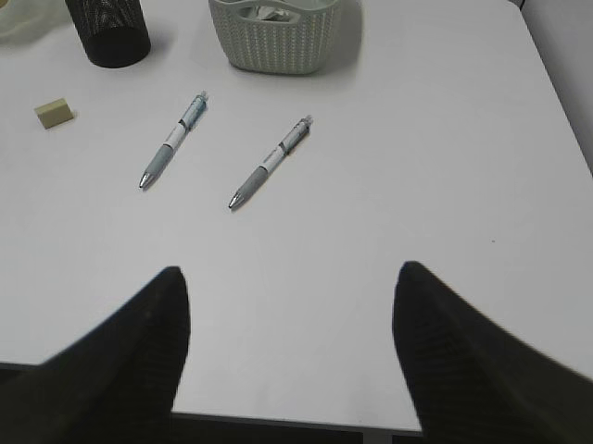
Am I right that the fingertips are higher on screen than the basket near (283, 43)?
no

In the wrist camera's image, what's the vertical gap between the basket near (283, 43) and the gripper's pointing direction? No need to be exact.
0.03 meters up

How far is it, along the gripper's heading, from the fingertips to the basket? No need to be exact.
0.43 meters

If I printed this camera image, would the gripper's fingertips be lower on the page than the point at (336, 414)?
no

